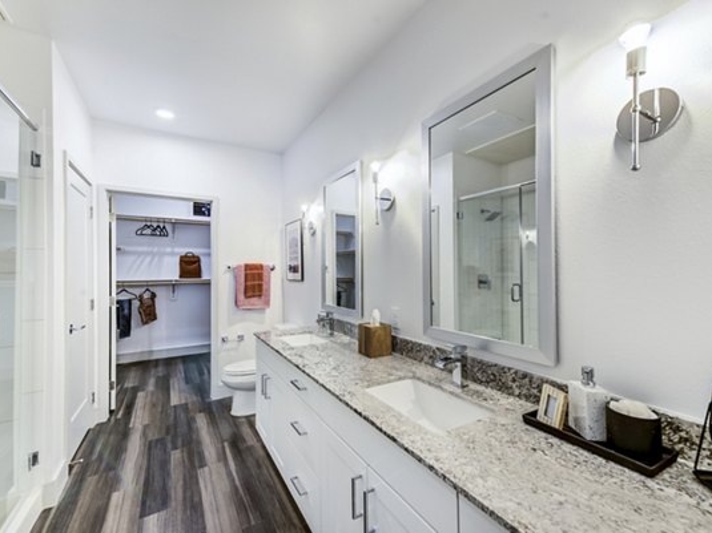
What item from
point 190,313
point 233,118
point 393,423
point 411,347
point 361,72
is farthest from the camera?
point 190,313

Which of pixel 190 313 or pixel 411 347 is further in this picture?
pixel 190 313

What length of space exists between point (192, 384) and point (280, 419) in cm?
231

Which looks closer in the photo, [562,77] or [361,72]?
[562,77]

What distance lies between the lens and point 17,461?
72.7 inches

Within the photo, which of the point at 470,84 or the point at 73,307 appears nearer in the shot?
the point at 470,84

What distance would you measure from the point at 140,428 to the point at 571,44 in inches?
143

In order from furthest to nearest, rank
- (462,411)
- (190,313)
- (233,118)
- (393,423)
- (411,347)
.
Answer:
(190,313) > (233,118) > (411,347) > (462,411) > (393,423)

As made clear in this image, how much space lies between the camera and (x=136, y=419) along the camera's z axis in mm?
2964

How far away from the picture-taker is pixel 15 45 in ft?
6.24

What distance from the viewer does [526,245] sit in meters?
1.28

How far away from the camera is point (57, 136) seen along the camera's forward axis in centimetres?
207

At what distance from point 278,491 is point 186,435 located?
1.12 m

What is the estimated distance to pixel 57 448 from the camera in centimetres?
204

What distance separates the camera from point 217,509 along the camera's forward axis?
186cm

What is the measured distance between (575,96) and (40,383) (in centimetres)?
292

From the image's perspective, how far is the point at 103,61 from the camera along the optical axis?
2.16 meters

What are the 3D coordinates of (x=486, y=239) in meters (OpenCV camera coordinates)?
(0.56, -0.12, 1.48)

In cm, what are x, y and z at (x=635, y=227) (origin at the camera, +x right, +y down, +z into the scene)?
(78, -11, 96)

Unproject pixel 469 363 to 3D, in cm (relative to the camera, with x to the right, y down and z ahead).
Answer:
(48, 41, 145)

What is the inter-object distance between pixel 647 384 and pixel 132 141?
383cm

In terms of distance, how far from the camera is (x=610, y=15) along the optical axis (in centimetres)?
101

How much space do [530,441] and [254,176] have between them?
343 cm
